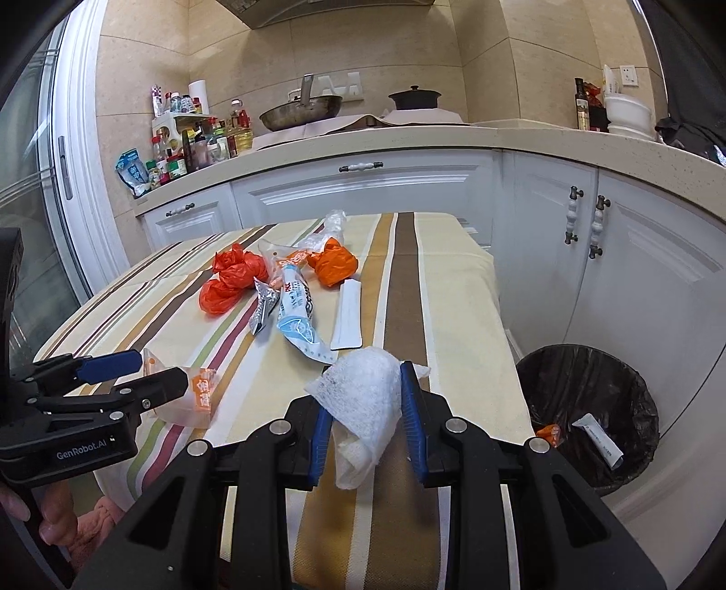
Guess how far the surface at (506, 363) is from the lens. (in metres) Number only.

0.163

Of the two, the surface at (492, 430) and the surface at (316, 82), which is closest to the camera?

surface at (492, 430)

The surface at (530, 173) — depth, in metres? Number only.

0.545

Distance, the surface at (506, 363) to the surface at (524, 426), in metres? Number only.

0.049

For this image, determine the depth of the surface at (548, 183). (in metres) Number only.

0.481

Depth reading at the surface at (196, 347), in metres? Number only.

0.219

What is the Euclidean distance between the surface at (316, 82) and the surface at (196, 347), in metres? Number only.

1.209

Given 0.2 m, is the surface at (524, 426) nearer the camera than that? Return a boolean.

true

